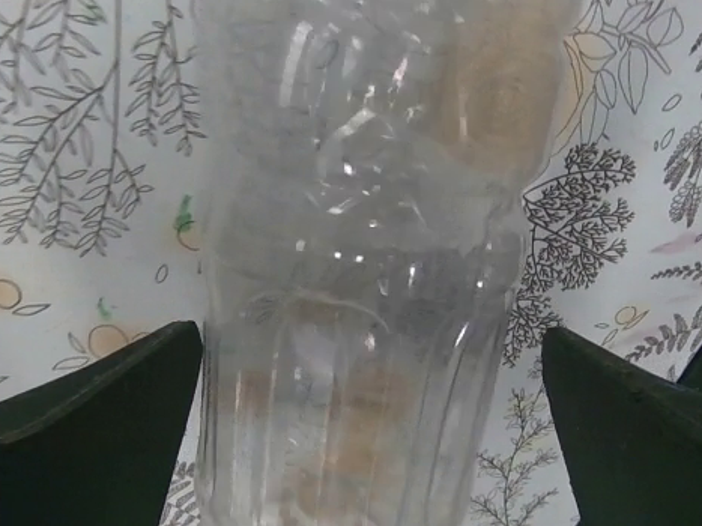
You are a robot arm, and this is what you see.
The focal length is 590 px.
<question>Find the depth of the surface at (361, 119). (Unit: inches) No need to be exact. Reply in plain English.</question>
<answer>From the lens, the surface at (361, 119) is about 6 inches away.</answer>
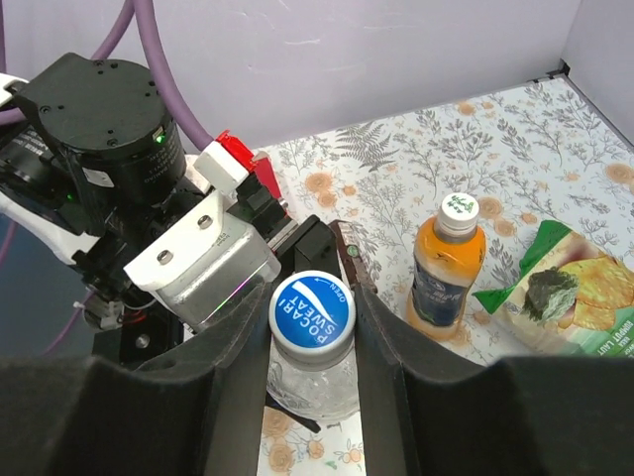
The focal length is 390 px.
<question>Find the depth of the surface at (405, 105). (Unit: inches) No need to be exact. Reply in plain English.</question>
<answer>From the lens, the surface at (405, 105) is about 30 inches away.</answer>
